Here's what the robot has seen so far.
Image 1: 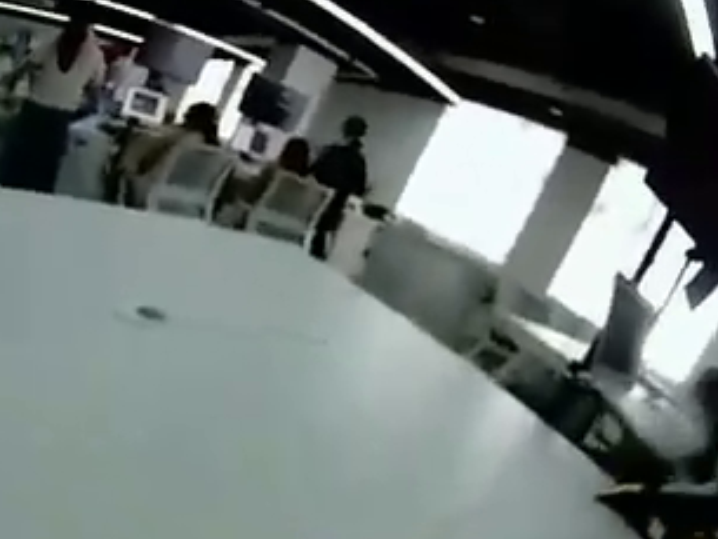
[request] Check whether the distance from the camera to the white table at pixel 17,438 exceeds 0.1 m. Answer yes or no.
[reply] Yes
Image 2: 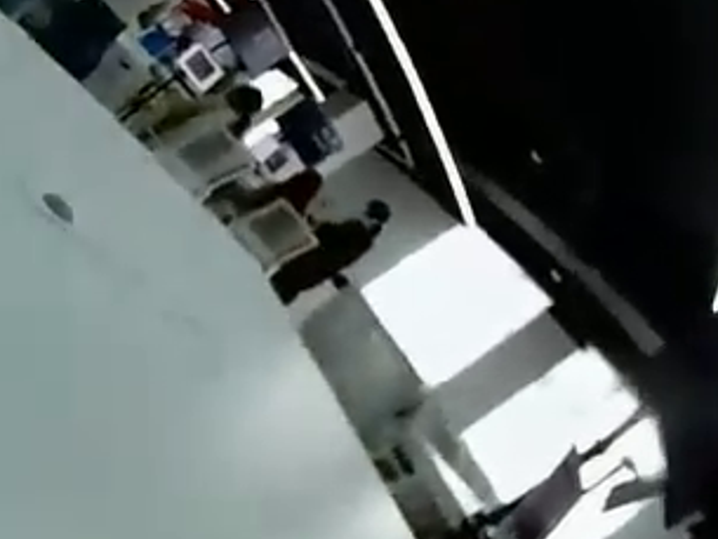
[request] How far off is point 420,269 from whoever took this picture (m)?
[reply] Approximately 6.0 m
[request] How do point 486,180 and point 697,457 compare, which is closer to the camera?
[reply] Point 697,457
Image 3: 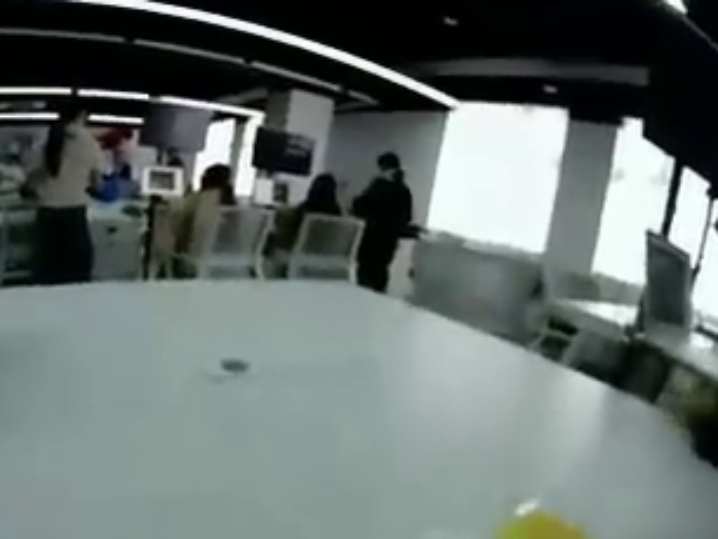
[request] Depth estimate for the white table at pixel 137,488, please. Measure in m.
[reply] Approximately 0.3 m
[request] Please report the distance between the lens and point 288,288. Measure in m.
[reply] Approximately 1.3 m
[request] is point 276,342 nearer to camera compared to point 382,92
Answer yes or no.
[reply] Yes
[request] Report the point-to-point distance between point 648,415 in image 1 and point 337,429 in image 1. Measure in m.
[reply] Approximately 0.9 m
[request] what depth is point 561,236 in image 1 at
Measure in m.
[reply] Approximately 5.0 m
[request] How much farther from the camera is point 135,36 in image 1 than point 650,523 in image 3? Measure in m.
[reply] 5.7 m
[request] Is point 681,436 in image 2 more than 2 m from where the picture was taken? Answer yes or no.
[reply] No
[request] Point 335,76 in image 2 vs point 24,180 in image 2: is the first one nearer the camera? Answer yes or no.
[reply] No
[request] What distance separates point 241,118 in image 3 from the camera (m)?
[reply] Approximately 6.8 m
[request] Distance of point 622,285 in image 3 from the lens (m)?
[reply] Approximately 4.3 m
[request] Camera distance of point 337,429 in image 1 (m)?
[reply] Approximately 0.5 m
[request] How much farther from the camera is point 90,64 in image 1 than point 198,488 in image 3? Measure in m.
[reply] 1.9 m
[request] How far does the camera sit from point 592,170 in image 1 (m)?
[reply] Approximately 4.9 m
